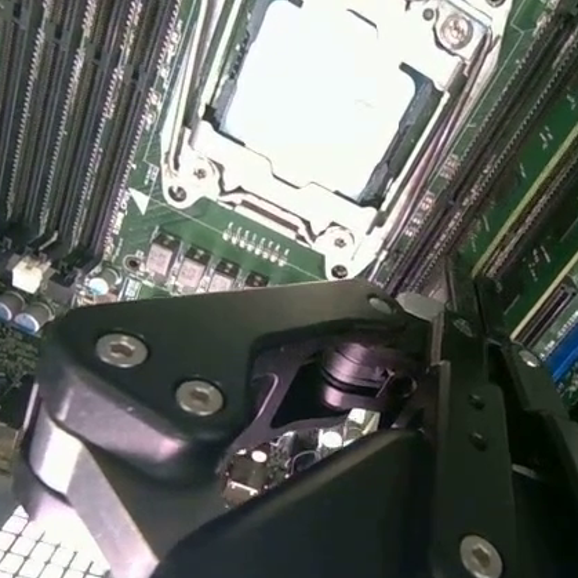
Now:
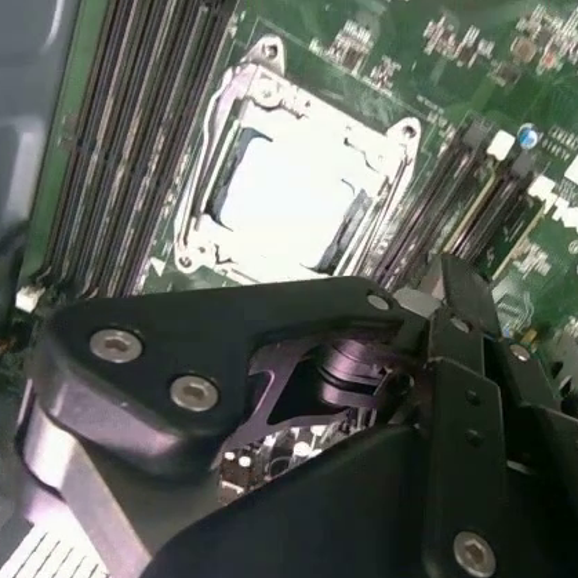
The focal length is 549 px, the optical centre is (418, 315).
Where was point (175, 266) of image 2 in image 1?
[164, 200]
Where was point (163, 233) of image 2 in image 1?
[145, 153]
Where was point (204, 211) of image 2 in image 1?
[203, 118]
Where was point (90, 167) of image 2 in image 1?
[35, 51]
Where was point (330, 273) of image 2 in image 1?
[375, 208]
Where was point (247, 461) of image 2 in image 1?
[262, 456]
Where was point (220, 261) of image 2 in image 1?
[225, 191]
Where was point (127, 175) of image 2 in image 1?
[90, 64]
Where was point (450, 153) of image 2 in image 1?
[553, 29]
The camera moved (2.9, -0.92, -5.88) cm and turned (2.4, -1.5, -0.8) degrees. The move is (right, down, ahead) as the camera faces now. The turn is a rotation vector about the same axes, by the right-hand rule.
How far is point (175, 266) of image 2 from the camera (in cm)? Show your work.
Same point in image 1: (164, 200)
Lens distortion: small
With the camera's turn undone = (164, 200) rotated by (-2.4, 1.5, 0.8) degrees = (185, 222)
Parallax in y = 222 - 266 = -44 px
Pixels from centre = 222 - 315 = -93 px
Depth = (focal length * move down - pixels from centre * move ahead) / parallax = (549 * (-0.92) - (-93) * (-5.88)) / (-44) = (-505.08 - 546.84) / (-44) = -1051.92 / (-44) = 23.9 cm
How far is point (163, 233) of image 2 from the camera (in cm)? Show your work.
Same point in image 1: (145, 153)
Lens distortion: small
With the camera's turn undone = (145, 153) rotated by (-2.4, 1.5, 0.8) degrees = (168, 176)
Parallax in y = 176 - 233 = -57 px
Pixels from centre = 176 - 315 = -139 px
Depth = (focal length * move down - pixels from centre * move ahead) / parallax = (549 * (-0.92) - (-139) * (-5.88)) / (-57) = (-505.08 - 817.32) / (-57) = -1322.4 / (-57) = 23.2 cm
